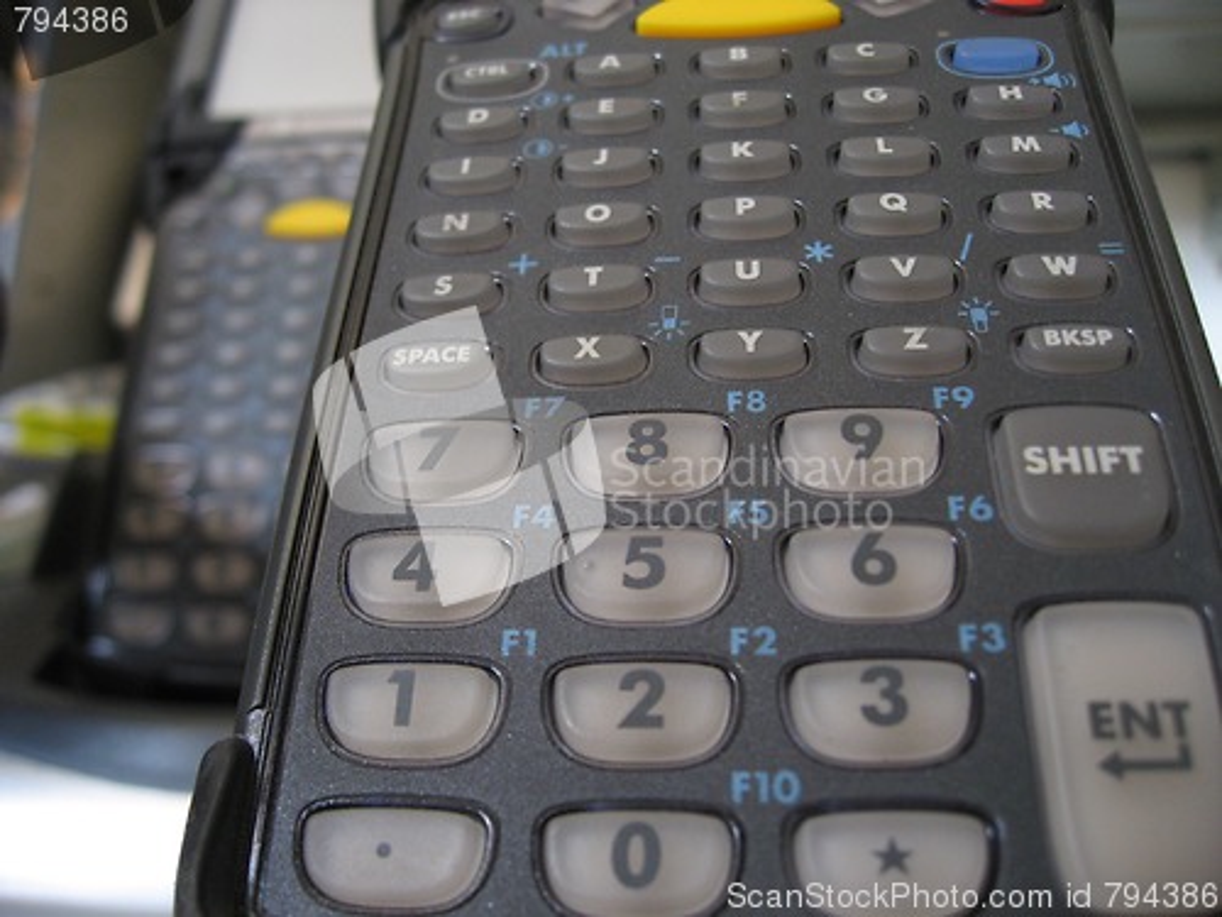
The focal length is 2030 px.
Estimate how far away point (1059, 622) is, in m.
0.15
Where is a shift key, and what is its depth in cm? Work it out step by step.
Pixel: (1083, 478)
Edges: (993, 456), (1171, 500)
Size in pixels = √((1171 - 993)² + (500 - 456)²) = 183 px
True size ≈ 1.5 cm
Depth = focal length × true size / size in pixels = 2030 × 1.5 / 183 = 16.6 cm
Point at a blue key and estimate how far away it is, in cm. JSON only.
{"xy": [995, 57], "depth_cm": 19.2}
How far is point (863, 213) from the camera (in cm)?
18.0
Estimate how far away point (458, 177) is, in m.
0.19
